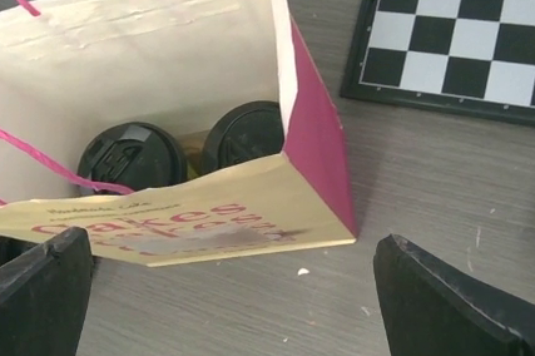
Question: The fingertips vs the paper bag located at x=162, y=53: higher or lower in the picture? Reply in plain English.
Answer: In the picture, the fingertips appear lower than the paper bag located at x=162, y=53.

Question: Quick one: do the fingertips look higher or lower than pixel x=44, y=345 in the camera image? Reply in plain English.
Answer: In the camera image, the fingertips appear higher than pixel x=44, y=345.

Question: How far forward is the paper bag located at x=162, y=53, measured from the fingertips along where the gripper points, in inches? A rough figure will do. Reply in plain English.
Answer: In the pointing direction, the distance still to close between the jaws and the paper bag located at x=162, y=53 is 8 in.

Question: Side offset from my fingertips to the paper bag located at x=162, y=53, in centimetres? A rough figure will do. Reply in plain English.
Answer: The side-to-side move that centers the gripper on the paper bag located at x=162, y=53 is 5 cm left.

